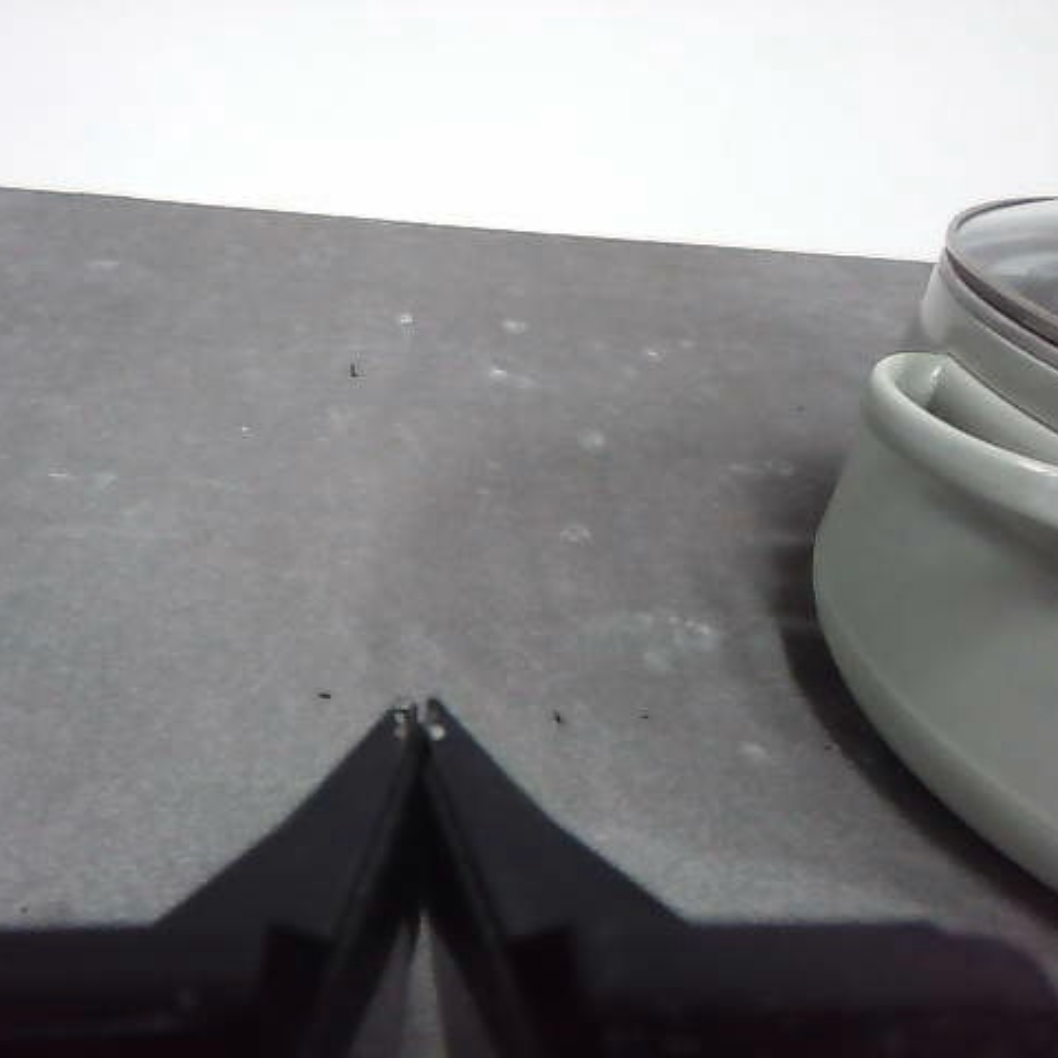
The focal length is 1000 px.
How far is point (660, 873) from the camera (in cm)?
26.4
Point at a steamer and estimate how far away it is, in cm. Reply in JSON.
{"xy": [986, 574], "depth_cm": 23.8}
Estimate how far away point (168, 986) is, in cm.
5.3
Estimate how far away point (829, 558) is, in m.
0.318
